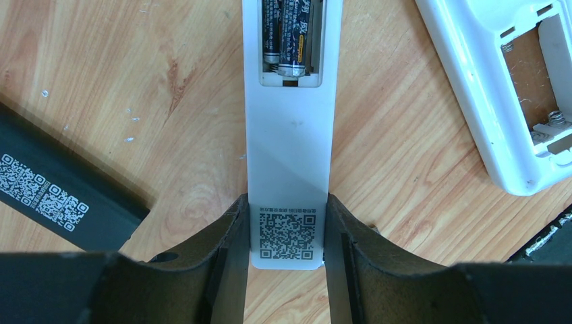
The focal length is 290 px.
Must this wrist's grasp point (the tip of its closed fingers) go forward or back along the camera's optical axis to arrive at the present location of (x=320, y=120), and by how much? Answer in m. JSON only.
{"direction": "back", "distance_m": 0.036}

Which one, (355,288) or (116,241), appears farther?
(116,241)

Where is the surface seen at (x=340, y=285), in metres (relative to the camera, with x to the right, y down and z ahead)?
(0.016, 0.039, 0.093)

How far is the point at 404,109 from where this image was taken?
13.5 centimetres

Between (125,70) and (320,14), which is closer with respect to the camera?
(320,14)

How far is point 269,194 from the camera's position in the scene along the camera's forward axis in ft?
0.409

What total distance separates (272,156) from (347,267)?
0.177 ft

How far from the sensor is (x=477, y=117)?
0.122 metres

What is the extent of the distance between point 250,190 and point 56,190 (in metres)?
0.090

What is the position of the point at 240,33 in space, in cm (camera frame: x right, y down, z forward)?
(-2.1, -5.5, 12.3)

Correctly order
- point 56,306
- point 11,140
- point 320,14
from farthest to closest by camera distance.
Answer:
point 11,140 → point 320,14 → point 56,306

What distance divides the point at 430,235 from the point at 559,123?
78 mm

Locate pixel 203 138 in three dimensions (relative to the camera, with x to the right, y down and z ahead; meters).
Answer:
(-0.042, -0.013, 0.139)

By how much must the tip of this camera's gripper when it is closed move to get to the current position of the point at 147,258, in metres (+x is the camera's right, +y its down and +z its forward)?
(-0.080, 0.036, 0.015)

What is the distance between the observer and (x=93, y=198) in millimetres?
133

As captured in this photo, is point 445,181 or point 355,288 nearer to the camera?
point 355,288

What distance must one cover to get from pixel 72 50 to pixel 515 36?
0.176 m

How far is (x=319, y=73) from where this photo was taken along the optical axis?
10.7 centimetres

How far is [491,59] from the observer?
108 mm

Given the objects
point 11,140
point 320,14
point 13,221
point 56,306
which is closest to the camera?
point 56,306

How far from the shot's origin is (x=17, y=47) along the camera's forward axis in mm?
123

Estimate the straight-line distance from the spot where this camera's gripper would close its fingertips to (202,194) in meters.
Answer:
0.044

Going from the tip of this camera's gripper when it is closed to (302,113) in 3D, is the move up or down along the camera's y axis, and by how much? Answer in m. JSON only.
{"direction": "up", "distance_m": 0.037}

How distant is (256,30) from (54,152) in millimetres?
108

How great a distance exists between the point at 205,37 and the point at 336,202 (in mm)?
91

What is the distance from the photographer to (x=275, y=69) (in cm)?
10.8

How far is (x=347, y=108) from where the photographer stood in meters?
0.135
